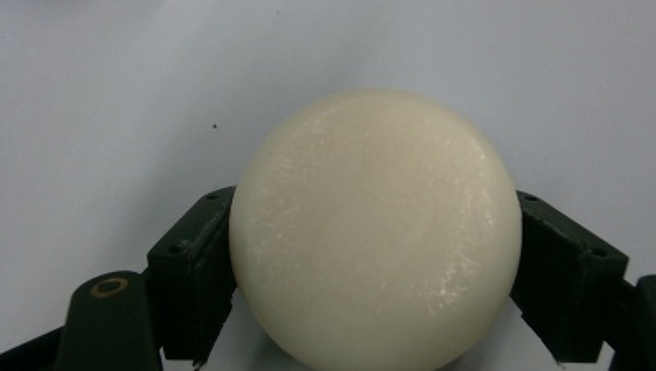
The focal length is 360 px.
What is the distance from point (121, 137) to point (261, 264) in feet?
0.28

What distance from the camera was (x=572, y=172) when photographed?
0.367 feet

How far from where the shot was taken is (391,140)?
0.07m

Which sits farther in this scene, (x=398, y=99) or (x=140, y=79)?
(x=140, y=79)

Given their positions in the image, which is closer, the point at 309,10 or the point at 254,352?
the point at 254,352

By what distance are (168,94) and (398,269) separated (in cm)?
10.1

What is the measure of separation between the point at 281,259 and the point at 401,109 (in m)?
0.04

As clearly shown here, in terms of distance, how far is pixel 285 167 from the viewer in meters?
0.07

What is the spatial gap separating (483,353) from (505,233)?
2.28 inches

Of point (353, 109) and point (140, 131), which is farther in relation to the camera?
point (140, 131)

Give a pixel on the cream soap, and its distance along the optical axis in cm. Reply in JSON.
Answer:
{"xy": [374, 231], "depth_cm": 6.5}

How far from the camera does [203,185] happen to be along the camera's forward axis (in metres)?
0.12

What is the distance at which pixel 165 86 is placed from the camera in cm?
12.4

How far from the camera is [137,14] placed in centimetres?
13.1

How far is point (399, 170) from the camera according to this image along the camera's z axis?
67mm

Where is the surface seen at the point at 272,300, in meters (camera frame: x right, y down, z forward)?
(-0.010, 0.021, 0.066)

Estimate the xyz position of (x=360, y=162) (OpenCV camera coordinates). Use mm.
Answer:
(6, -4, 69)

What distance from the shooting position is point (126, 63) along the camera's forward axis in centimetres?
12.7
